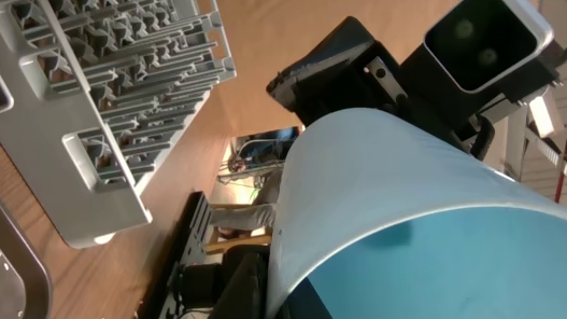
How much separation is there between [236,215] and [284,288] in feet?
5.84

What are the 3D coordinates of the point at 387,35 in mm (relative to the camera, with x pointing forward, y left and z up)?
(833, -248, 296)

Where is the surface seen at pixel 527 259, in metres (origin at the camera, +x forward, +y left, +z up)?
(0.114, -0.076, -0.031)

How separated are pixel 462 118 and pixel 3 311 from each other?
37.0 cm

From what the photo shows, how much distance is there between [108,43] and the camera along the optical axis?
0.44 m

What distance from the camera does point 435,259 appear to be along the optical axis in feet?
0.45

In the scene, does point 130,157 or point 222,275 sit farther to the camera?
point 222,275

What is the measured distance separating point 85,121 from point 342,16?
68.2 centimetres

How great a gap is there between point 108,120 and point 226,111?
0.57 metres

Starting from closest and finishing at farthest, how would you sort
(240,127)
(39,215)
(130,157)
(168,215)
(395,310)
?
1. (395,310)
2. (39,215)
3. (130,157)
4. (168,215)
5. (240,127)

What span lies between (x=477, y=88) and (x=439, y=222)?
83 mm

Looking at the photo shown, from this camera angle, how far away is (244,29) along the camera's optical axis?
845 mm

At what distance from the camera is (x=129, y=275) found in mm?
450

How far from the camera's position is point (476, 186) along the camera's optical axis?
77 millimetres

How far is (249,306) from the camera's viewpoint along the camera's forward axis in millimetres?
67

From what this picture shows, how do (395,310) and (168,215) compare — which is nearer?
(395,310)

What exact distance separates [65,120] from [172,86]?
0.834 ft

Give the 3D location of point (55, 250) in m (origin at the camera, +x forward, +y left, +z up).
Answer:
(0.339, 0.228, -0.091)

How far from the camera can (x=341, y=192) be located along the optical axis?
0.291 feet

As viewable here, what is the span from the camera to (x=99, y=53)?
1.408ft

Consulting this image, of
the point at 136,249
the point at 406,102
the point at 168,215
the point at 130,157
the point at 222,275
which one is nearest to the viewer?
the point at 406,102

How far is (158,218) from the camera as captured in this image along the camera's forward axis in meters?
0.54

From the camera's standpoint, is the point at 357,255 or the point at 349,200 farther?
the point at 357,255
